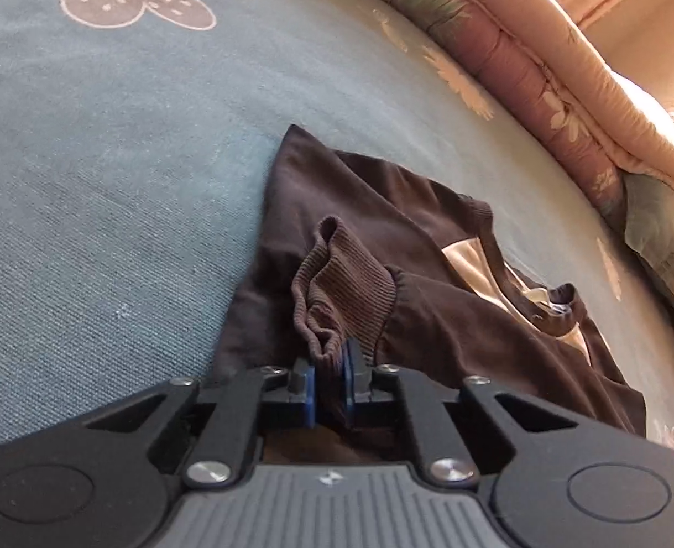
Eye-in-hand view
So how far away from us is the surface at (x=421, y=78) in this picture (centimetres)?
Looks like 44.9cm.
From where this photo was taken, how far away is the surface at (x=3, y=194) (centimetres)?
Its depth is about 11.9cm.
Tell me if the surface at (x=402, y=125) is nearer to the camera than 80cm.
Yes
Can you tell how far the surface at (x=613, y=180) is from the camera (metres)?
It's roughly 0.746m from the lens.
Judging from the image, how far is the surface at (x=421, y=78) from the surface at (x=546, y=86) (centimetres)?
It's about 40.1cm.
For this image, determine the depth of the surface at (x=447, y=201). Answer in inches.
About 11.8in.
